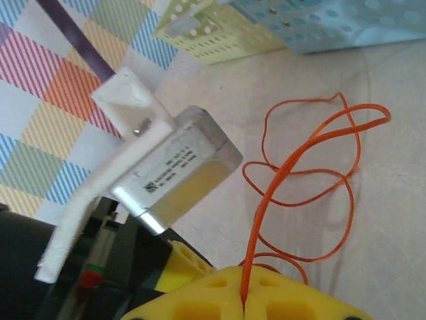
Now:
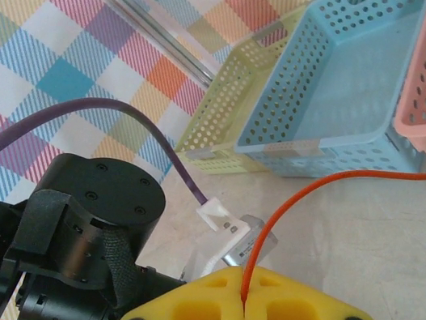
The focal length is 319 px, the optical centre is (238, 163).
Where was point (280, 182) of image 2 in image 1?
[298, 63]
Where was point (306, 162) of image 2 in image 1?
[341, 9]
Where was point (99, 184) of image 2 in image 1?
moved
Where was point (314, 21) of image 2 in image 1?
out of view
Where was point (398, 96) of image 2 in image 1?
out of view
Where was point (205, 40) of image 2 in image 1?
out of view
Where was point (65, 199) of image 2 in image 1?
out of view
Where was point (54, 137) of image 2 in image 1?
[19, 21]
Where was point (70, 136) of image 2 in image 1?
[40, 21]
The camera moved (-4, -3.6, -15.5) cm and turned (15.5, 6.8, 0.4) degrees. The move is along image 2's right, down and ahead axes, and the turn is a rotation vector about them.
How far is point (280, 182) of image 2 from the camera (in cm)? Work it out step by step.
Same point in image 1: (298, 63)
Lens distortion: small
Corrected for the turn = (298, 63) rotated by (-15.5, -6.8, -0.4) degrees = (257, 153)
Disparity in y = 153 − 182 = -29 px
Pixels from centre = 153 − 163 = -10 px
Depth = (focal length × move down − pixels from centre × move ahead) ÷ disparity = (319 × (-3.6) − (-10) × (-15.5)) ÷ (-29) = (-1148.4 − 155) ÷ (-29) = -1303.4 ÷ (-29) = 44.9 cm
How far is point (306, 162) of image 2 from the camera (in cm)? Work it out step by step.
Same point in image 1: (341, 9)
Lens distortion: small
Corrected for the turn = (341, 9) rotated by (-15.5, -6.8, -0.4) degrees = (293, 108)
Disparity in y = 108 − 162 = -54 px
Pixels from centre = 108 − 163 = -55 px
Depth = (focal length × move down − pixels from centre × move ahead) ÷ disparity = (319 × (-3.6) − (-55) × (-15.5)) ÷ (-54) = (-1148.4 − 852.5) ÷ (-54) = -2000.9 ÷ (-54) = 37.1 cm
